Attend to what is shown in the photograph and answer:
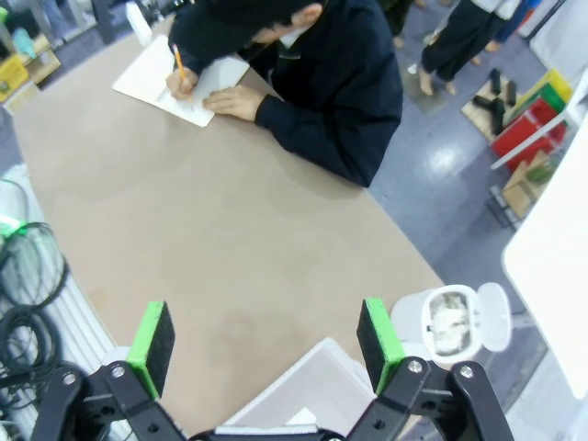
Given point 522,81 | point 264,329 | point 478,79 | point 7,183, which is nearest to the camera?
point 264,329

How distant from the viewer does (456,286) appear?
536mm

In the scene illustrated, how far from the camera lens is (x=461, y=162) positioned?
1.889 meters

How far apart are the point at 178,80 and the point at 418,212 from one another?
1455mm

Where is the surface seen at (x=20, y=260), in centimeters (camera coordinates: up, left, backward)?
(-8.5, 72.8, -67.6)

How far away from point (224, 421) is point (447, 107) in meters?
2.211

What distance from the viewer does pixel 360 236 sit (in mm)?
675

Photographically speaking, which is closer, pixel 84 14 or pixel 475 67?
pixel 84 14

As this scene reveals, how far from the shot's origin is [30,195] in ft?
2.377

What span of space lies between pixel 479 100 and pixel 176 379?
7.871ft

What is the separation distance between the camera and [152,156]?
2.168 ft

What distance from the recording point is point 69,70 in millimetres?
1654

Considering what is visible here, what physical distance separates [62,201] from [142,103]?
0.959 feet

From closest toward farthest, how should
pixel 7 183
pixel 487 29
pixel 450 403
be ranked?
pixel 450 403 < pixel 7 183 < pixel 487 29

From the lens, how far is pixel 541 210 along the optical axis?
2.572ft

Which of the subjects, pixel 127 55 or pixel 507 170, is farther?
pixel 507 170

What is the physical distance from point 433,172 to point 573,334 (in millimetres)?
1306

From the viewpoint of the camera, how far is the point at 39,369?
23.22 inches

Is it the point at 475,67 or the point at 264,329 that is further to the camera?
the point at 475,67

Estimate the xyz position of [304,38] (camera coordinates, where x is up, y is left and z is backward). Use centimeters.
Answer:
(37.7, -2.0, -59.1)

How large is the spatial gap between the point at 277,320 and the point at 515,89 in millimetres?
2708

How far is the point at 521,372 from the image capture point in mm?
1566

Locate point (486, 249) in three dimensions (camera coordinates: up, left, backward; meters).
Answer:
(-0.123, -1.128, -1.743)
